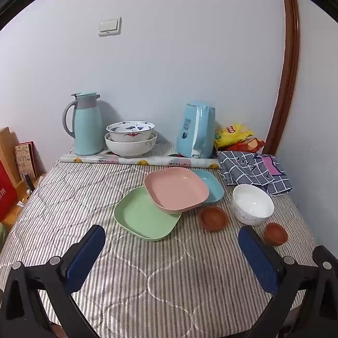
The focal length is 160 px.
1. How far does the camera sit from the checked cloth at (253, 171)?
~0.507 meters.
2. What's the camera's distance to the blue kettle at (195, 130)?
~0.522 meters.
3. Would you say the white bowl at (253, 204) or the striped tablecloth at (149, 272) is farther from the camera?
The white bowl.
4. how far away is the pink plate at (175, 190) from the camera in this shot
~0.399 meters.
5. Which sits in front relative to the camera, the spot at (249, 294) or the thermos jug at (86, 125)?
The spot at (249, 294).
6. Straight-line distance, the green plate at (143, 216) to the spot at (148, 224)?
~0.026 meters.
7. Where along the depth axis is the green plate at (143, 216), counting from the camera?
~0.359 meters.
